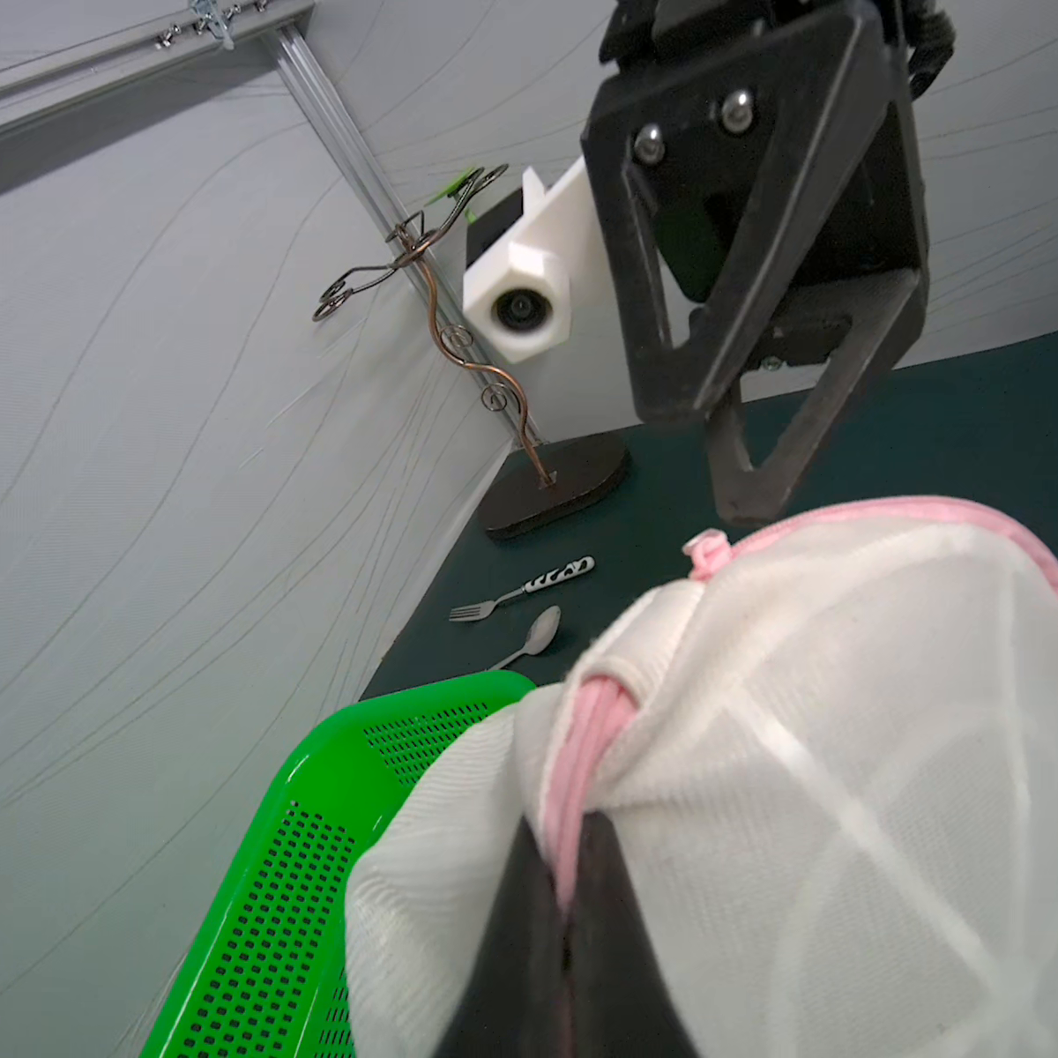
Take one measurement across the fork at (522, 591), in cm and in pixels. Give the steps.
Physical size: about 18.3 cm
Edges: (450, 620), (595, 563)
Apparent size = sqrt((595 - 450)^2 + (620 - 563)^2) = 156 px
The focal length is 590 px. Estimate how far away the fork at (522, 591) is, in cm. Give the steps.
Depth = focal length * physical size / apparent size = 590 * 18.3 / 156 = 69.2 cm
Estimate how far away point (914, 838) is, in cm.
10.5
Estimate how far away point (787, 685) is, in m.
0.103
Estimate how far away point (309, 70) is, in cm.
69.8
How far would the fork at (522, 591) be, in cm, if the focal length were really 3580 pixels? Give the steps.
Depth = focal length * physical size / apparent size = 3580 * 18.3 / 156 = 420.0 cm
